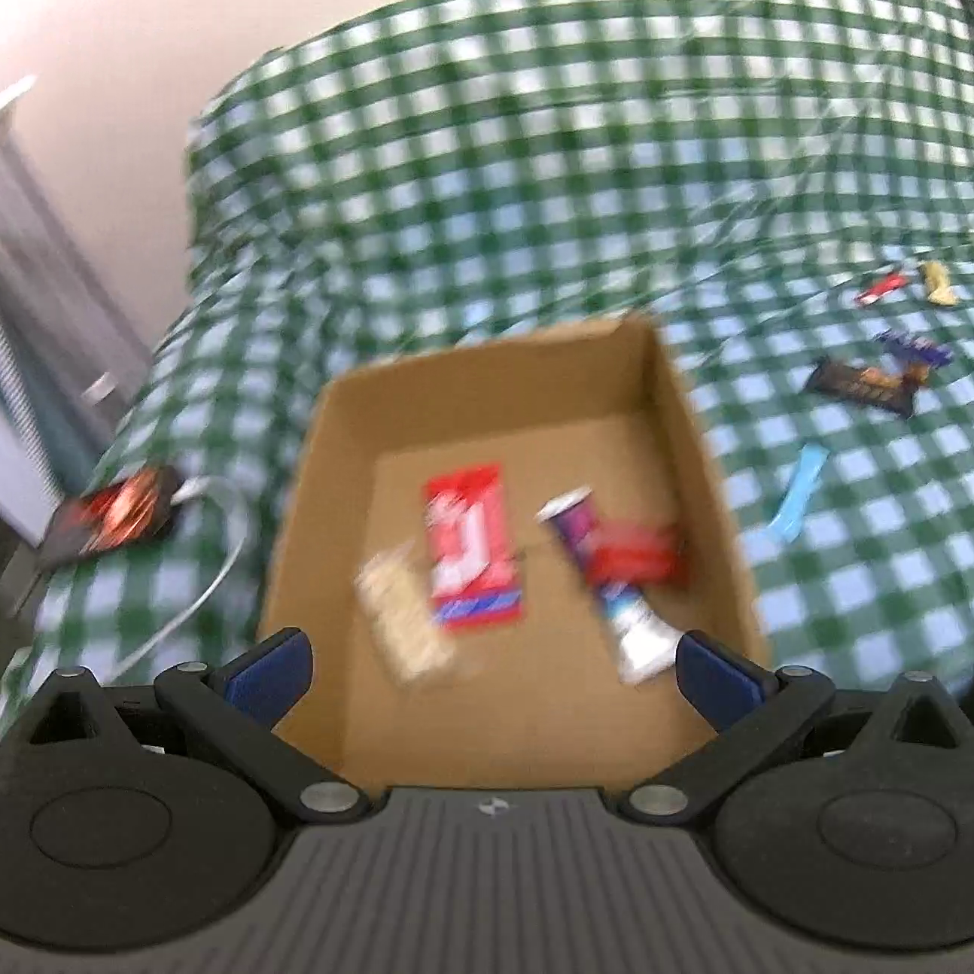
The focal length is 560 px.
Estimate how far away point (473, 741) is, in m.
0.339
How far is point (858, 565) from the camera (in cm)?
35.7
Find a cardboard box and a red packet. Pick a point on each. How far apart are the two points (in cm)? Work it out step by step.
Cardboard box: at (565, 404), depth ~ 47.6 cm
Red packet: at (473, 581), depth ~ 40.6 cm
Difference in the image plane ~ 16.0 cm
Depth difference = 47.6 - 40.6 = 7.0 cm
Distance = sqrt(difference in the image plane**2 + depth difference**2) = sqrt(16.0**2 + 7.0**2) = 17.5 cm
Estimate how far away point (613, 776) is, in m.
0.303
